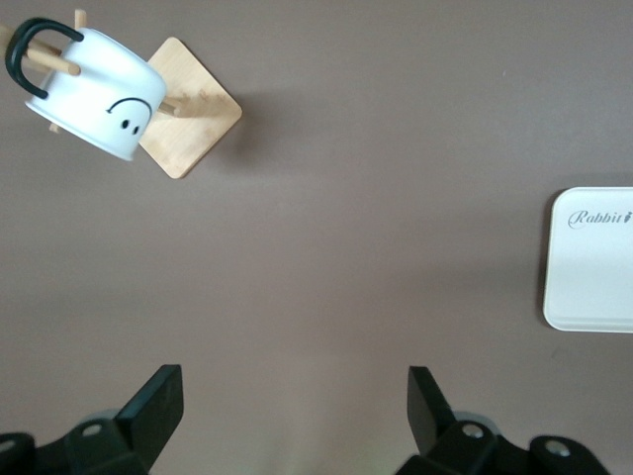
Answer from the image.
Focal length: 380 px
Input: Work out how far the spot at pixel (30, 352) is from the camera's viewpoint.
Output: Around 711 mm.
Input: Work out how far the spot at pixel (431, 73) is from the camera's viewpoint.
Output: Around 565 mm.
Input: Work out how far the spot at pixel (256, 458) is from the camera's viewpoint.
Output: Around 695 mm.
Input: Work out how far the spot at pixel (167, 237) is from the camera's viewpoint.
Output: Around 648 mm.
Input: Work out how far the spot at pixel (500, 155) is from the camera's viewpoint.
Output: Around 572 mm.
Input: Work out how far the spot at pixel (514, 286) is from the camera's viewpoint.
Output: Around 598 mm.
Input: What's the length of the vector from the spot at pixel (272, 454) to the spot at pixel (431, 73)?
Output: Around 694 mm.
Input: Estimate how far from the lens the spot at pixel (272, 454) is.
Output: Around 690 mm.
